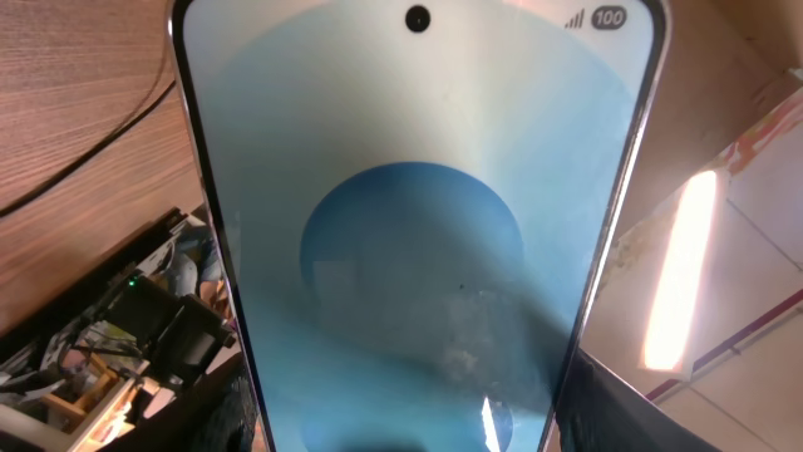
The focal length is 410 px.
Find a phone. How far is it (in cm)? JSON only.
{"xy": [417, 127], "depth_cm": 6.6}
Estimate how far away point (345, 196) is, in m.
0.071
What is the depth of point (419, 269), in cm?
7.7
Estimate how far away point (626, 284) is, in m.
2.158
